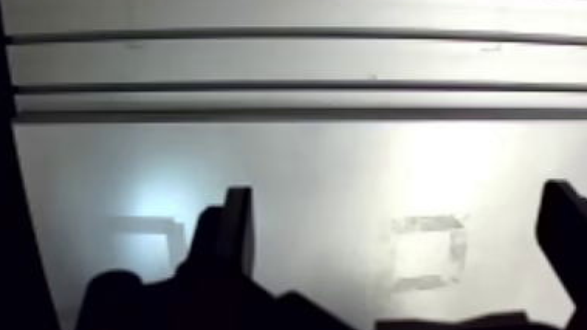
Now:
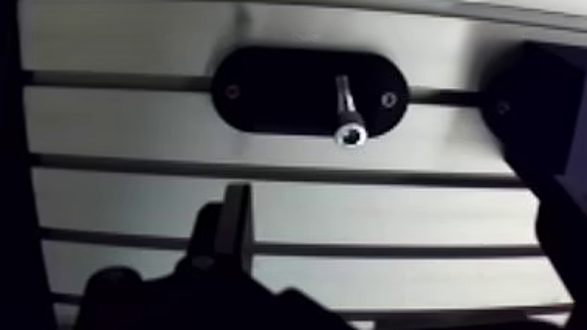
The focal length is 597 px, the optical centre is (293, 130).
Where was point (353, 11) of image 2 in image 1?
out of view
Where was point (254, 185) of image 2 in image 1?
out of view
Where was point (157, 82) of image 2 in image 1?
out of view
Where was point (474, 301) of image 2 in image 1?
[304, 73]
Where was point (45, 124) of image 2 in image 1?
out of view
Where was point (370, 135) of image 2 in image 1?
out of view
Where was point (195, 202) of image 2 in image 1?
[101, 4]
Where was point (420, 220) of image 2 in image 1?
[250, 8]
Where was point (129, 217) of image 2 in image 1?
[60, 20]
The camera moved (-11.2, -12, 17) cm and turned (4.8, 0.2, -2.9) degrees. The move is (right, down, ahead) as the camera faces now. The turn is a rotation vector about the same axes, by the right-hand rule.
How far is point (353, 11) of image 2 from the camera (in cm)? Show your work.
Same point in image 1: out of view, so can't triangulate
Estimated depth ≈ 30.7 cm
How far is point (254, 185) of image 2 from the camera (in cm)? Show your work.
Same point in image 1: out of view, so can't triangulate
Estimated depth ≈ 34.0 cm
